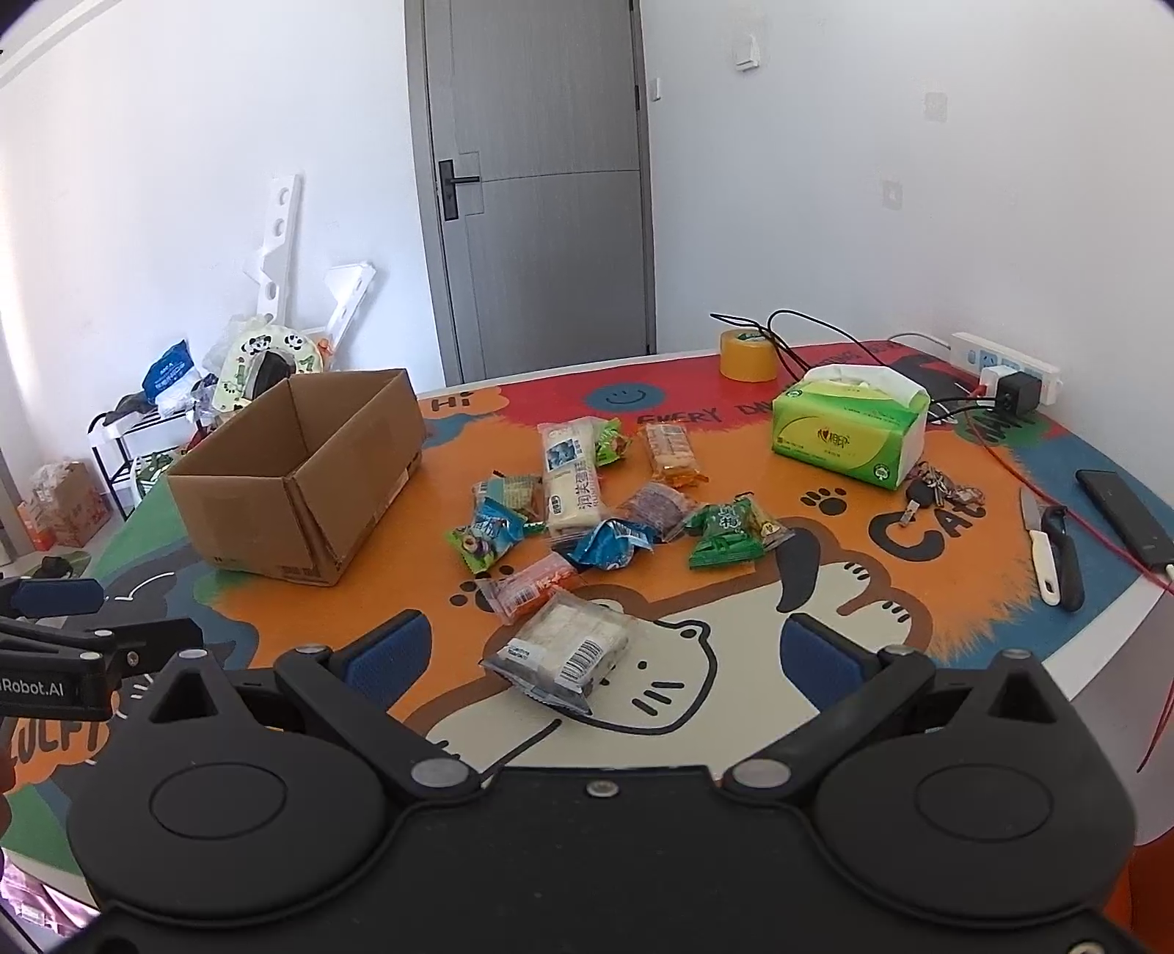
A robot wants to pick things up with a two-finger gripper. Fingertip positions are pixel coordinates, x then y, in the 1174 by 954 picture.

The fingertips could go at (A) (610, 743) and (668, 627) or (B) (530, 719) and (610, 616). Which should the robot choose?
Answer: B

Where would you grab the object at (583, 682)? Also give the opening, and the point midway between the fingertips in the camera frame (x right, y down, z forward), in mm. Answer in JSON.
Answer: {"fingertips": [[507, 636], [630, 686]], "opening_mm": 85, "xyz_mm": [-22, 104, 311]}

